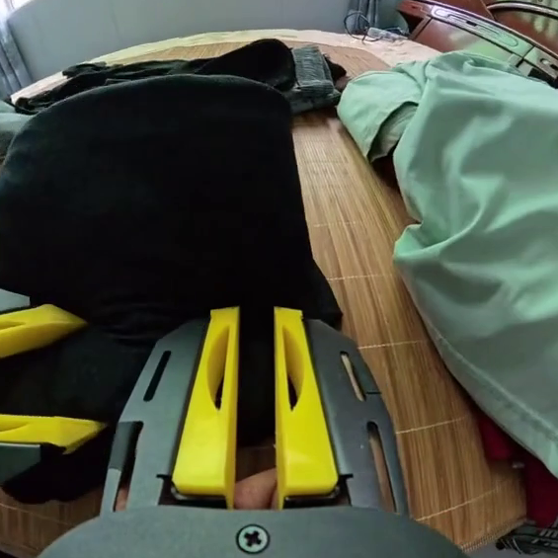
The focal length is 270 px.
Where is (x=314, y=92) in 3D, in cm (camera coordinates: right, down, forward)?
(6.9, -34.8, 45.6)

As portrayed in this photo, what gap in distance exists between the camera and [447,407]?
200mm

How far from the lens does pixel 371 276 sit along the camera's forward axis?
27.5cm

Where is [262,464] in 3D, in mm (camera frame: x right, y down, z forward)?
(-11, 136, 172)

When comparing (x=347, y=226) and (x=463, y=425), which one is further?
(x=347, y=226)

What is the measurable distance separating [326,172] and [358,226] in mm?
110

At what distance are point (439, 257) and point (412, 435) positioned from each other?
0.468 feet

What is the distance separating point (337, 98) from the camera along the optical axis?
479 millimetres

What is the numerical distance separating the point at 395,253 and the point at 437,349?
0.320ft

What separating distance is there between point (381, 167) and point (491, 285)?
0.935ft

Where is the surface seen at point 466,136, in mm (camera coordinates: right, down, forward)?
(152, -122, 184)

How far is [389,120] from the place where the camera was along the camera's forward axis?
310mm

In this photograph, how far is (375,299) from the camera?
25.9cm

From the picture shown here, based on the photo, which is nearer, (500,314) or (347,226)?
(500,314)

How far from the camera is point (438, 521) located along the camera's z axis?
0.468 ft

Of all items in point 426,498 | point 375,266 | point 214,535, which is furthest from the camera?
point 375,266

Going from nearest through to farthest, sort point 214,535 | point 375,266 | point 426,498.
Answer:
point 214,535 → point 426,498 → point 375,266

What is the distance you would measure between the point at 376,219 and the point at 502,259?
0.576 feet

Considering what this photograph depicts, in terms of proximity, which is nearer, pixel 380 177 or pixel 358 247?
pixel 358 247

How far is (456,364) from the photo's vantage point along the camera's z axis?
200mm

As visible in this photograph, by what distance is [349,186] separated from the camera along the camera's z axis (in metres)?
0.36

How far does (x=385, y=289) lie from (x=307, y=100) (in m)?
0.40

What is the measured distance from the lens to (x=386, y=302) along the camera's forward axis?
0.846 feet
